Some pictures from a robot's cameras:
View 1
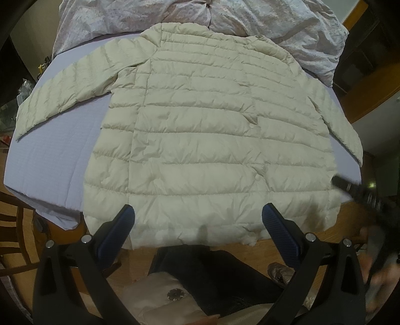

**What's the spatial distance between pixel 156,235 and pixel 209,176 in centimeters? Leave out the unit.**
10.7

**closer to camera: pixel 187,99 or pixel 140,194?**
pixel 140,194

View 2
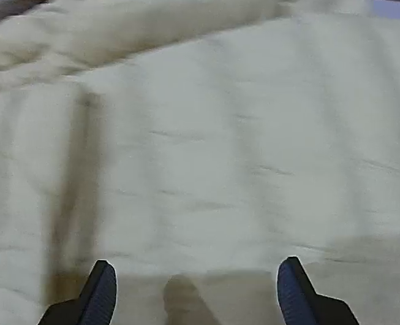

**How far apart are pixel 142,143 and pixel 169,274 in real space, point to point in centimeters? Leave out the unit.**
7.1

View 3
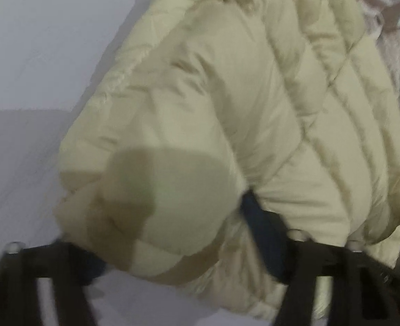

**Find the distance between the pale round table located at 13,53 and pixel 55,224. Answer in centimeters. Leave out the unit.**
11.6

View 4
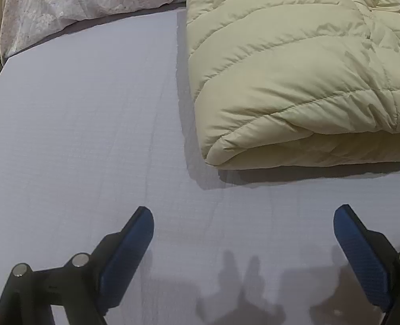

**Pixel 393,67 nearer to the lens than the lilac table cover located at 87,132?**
yes

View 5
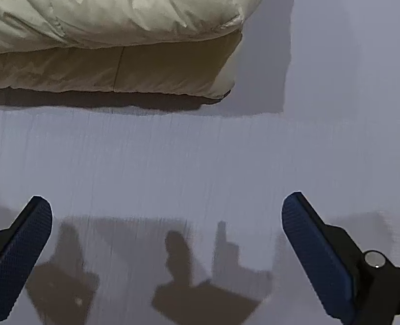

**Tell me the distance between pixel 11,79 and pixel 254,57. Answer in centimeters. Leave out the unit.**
16.6

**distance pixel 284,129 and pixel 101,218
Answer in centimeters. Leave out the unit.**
13.0

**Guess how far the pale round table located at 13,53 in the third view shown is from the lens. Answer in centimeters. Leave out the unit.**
8.2

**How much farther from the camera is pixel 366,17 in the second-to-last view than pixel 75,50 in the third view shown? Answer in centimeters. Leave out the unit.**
5.8

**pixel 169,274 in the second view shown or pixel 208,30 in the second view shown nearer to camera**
pixel 169,274 in the second view shown

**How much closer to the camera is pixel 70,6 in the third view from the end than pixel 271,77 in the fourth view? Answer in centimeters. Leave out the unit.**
6.0

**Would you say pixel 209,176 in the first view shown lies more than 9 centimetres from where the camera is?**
yes

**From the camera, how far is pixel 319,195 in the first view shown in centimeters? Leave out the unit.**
22.8

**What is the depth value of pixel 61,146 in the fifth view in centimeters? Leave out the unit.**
18.6

